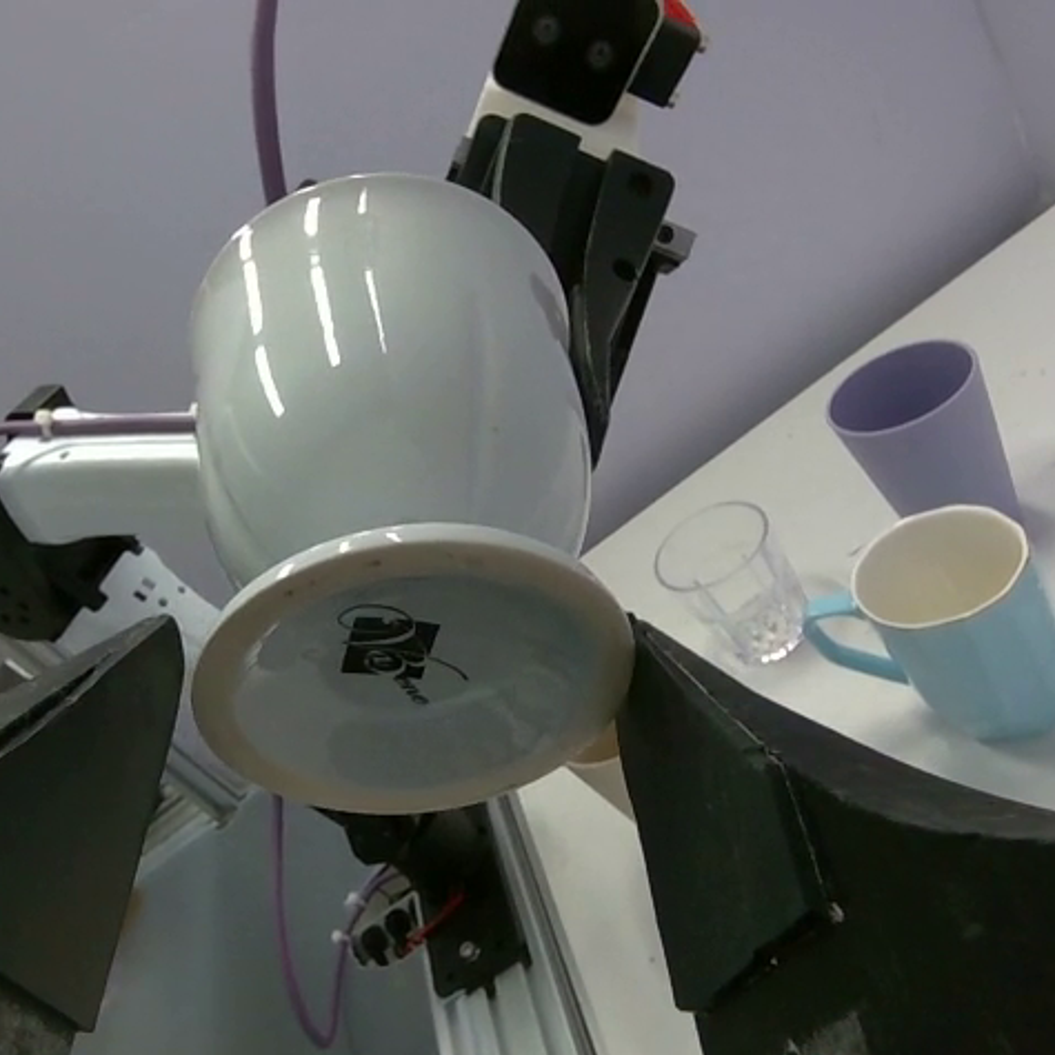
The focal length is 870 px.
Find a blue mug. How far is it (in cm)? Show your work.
Position in the image: (951, 594)
Endpoints: (917, 692), (1010, 520)
Span in pixels = sqrt((1010 - 917)^2 + (692 - 520)^2) = 196 px
Physical span: about 10.0 cm
Depth = focal length * physical span / span in pixels = 870 * 10.0 / 196 = 44.4 cm
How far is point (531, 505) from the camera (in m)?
0.141
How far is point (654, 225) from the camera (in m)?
0.246
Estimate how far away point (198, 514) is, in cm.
42.9
